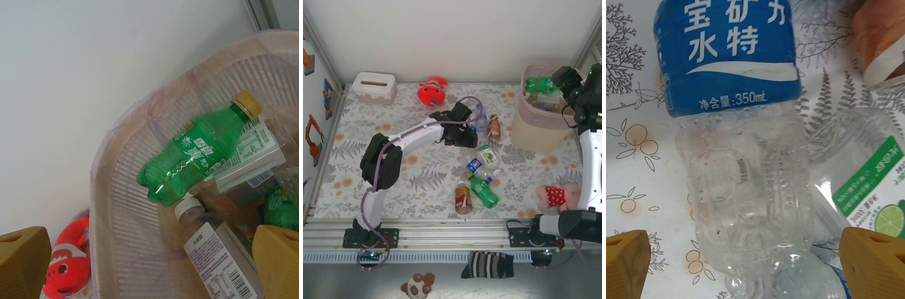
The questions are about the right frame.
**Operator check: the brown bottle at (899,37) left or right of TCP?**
right

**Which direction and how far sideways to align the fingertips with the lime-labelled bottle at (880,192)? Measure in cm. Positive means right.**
+7.9

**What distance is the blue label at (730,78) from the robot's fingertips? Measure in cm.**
6.1

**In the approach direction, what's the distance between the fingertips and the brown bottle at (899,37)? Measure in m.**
0.067

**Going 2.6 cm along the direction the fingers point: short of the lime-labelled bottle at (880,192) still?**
Yes

